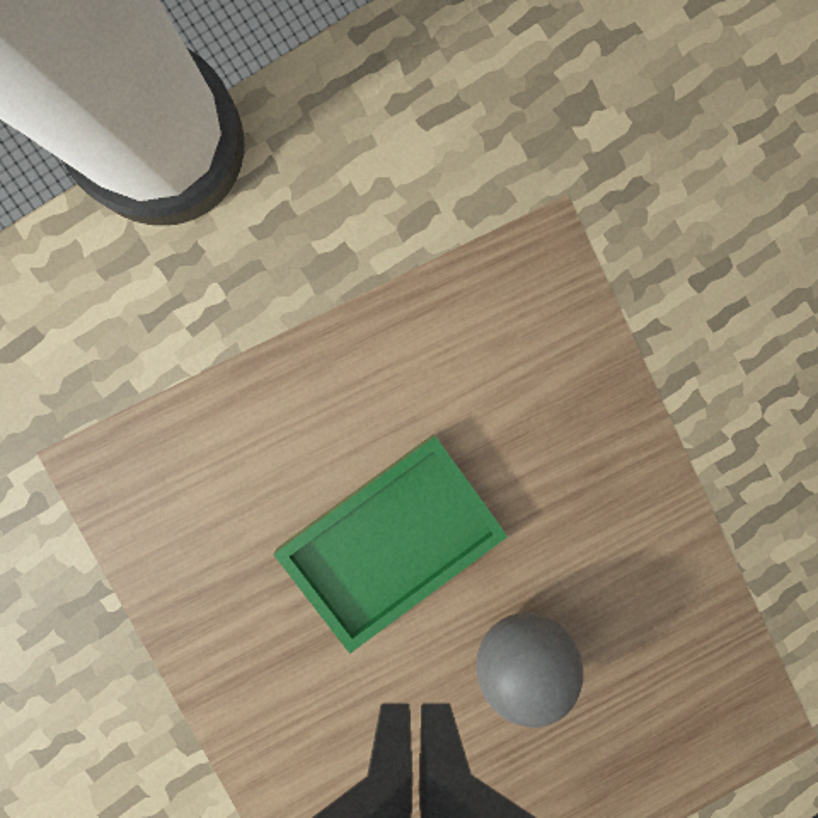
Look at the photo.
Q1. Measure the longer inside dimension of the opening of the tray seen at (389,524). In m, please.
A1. 0.096

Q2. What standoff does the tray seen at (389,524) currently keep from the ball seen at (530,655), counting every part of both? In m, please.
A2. 0.034

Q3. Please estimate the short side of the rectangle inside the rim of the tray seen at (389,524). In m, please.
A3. 0.058

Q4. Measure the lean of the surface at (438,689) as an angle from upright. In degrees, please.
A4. 90

